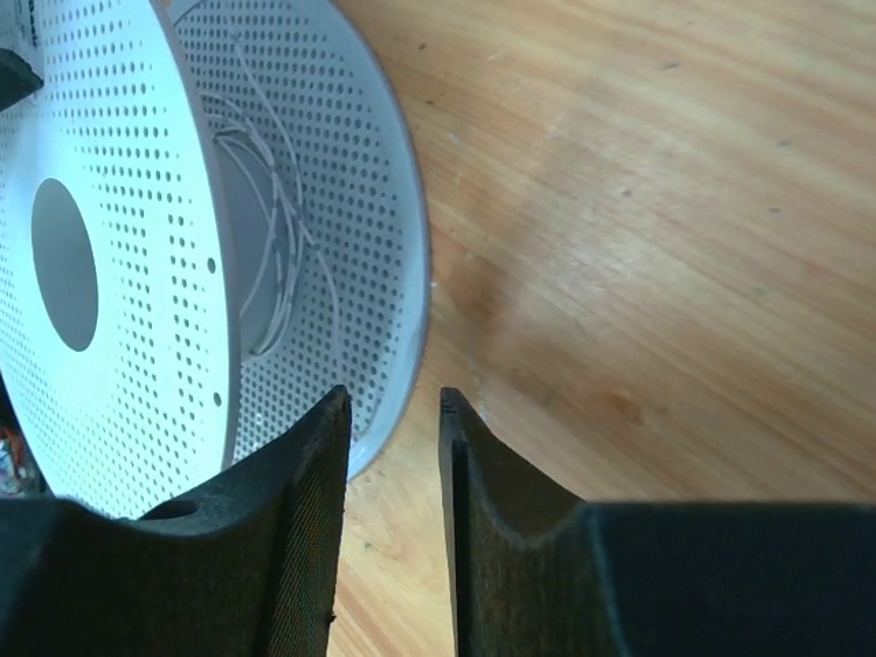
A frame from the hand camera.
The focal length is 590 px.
* **depth of the dot-perforated silver-grey plastic spool at pixel x=307, y=54 (cm):** 18.6
* **depth of the white perforated plastic spool at pixel x=125, y=404 (cm):** 16.7
* **the white perforated plastic spool at pixel x=125, y=404 left or right of hand:** left
